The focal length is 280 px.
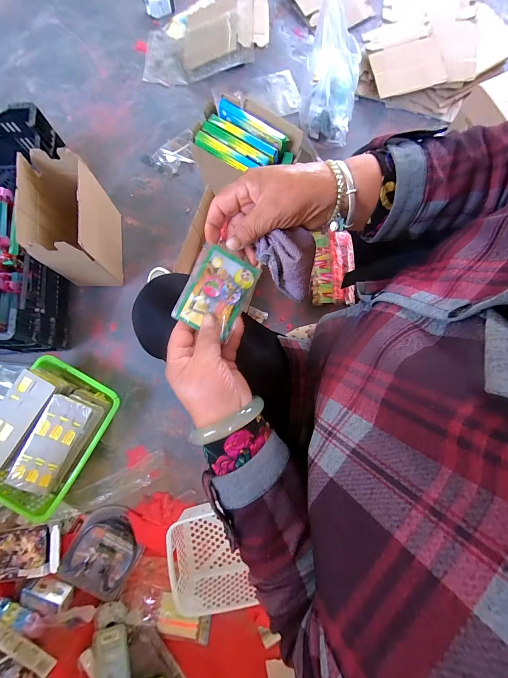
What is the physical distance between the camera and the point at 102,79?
97.9 cm

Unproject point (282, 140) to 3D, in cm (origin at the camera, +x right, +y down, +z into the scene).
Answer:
(6.7, -46.6, 66.2)

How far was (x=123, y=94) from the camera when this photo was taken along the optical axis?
3.175 feet

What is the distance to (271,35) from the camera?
1.020 m

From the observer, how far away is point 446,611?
0.117 meters

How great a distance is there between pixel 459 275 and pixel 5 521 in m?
0.997

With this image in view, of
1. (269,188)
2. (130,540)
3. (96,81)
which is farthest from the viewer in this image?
(96,81)

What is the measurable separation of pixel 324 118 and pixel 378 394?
98.6 centimetres

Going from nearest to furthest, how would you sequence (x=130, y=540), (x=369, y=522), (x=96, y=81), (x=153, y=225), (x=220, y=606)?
(x=369, y=522) < (x=220, y=606) < (x=130, y=540) < (x=153, y=225) < (x=96, y=81)

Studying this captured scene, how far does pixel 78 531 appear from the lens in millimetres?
681

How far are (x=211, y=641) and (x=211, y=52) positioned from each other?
1692 millimetres

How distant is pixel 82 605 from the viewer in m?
0.635

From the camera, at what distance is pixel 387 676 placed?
113 millimetres

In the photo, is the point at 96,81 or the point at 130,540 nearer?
the point at 130,540

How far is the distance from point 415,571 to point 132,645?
2.735 ft

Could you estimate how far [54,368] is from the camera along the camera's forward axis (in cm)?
72.9

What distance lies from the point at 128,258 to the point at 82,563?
0.787 meters

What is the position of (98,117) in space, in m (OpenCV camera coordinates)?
(-0.523, -0.743, 0.948)

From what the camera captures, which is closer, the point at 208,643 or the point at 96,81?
the point at 208,643

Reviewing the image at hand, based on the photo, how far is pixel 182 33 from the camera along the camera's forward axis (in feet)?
3.317

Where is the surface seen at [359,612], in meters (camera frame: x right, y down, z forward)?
(0.050, 0.129, 0.133)

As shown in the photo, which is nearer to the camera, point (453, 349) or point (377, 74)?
point (453, 349)

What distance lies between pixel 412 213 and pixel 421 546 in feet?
0.885
